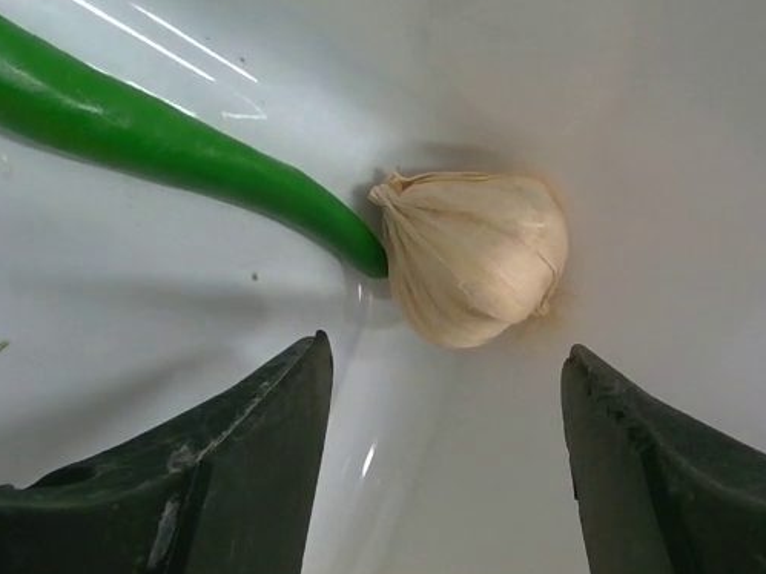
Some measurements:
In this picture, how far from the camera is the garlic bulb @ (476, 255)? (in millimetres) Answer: 156 millimetres
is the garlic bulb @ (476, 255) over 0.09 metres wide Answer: no
